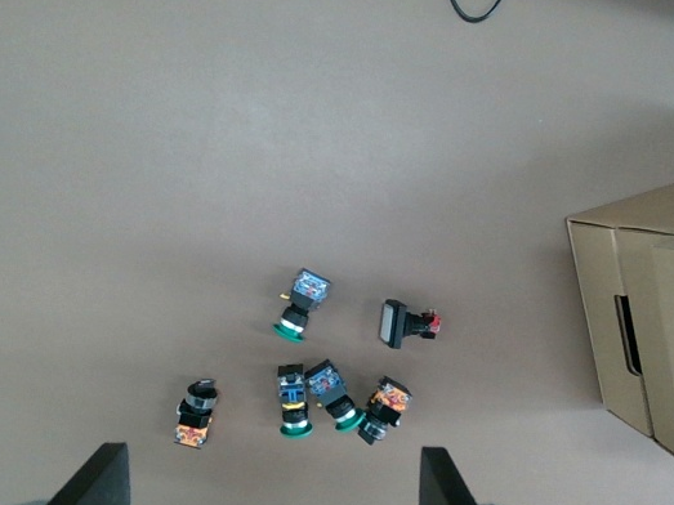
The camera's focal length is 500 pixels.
Compute the depth difference, point x=576, y=468 minus point x=313, y=26. 85 mm
camera to the green-capped push buttons at x=329, y=384 distance pls 551 mm
depth from camera for point x=380, y=470 598 mm
Checking: how far is point x=621, y=106 from my camera right now? 569 mm
From the camera's point of view, is point x=625, y=472 more than 1300 mm away? (Y/N) N
does point x=39, y=260 exceed 1000 mm in distance from the camera
(Y/N) N
